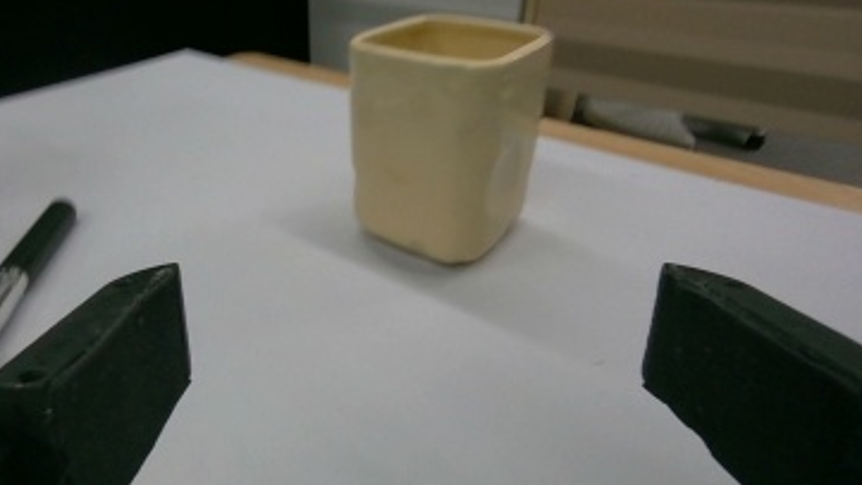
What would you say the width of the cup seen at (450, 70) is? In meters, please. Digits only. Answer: 0.094
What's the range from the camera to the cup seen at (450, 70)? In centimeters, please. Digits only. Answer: 21.9
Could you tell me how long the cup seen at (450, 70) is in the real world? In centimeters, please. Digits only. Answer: 13.8
